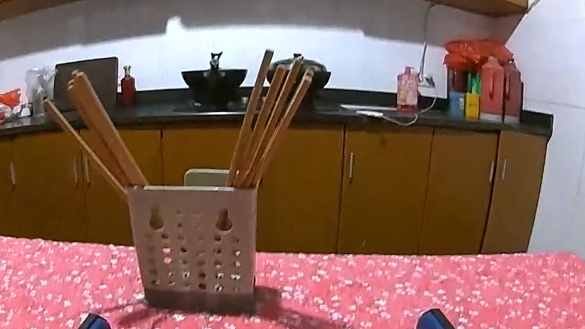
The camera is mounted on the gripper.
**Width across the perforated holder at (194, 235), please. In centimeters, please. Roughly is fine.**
I'd estimate 13 cm.

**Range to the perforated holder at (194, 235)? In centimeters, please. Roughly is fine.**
Roughly 37 cm from the viewpoint.

